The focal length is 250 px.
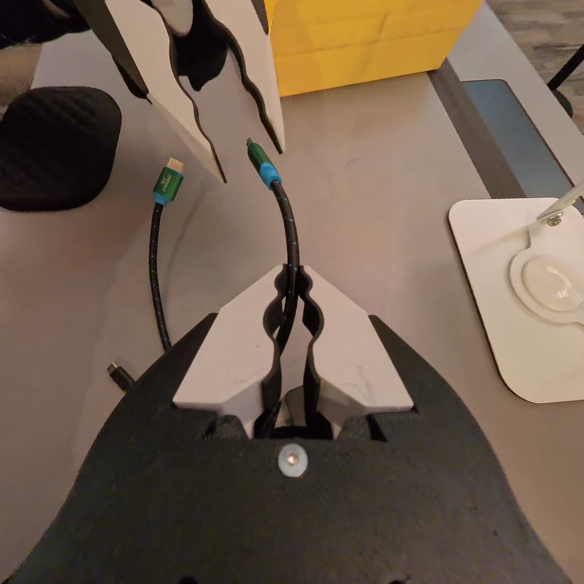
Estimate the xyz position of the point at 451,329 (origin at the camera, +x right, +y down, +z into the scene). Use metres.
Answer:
(0.162, 0.038, 0.249)

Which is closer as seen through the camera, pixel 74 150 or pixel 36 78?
pixel 74 150

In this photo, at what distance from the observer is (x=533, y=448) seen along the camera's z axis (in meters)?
0.215

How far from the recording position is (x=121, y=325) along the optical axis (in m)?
0.238

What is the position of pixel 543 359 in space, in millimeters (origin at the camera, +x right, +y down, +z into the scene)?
(244, 65, 238)

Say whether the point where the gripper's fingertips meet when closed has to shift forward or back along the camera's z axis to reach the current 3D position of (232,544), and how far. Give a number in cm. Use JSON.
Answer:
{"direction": "back", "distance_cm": 11.3}

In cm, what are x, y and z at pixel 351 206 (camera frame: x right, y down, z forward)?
(7.2, -10.2, 29.5)

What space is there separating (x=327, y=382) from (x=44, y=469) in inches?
10.68

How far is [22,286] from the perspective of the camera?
245mm

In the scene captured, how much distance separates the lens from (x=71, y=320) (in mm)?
237

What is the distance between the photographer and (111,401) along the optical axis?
0.707 feet

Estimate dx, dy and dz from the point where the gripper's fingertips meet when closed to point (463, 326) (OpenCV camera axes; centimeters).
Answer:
(17.4, 5.0, 9.8)

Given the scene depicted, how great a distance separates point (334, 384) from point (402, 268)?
0.773 ft

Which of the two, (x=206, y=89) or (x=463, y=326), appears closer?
(x=463, y=326)

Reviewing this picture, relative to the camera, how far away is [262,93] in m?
0.165

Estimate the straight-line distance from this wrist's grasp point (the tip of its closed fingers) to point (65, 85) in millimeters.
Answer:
458

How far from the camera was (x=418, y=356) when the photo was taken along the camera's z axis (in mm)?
78

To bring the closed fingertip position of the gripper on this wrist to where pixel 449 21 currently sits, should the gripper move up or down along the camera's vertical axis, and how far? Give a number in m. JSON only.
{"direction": "up", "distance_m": 0.340}

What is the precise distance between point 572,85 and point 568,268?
222.1 cm

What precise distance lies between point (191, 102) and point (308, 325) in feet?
0.534

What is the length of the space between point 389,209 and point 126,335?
31.7cm

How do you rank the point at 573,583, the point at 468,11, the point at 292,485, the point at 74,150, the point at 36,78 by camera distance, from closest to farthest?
the point at 292,485, the point at 573,583, the point at 74,150, the point at 468,11, the point at 36,78

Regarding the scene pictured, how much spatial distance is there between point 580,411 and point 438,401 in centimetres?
29.2

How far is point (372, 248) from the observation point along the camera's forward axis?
0.277 m

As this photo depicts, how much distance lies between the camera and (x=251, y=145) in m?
0.159

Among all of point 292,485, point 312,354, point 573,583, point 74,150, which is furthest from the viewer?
point 74,150

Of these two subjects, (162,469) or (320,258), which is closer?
(162,469)
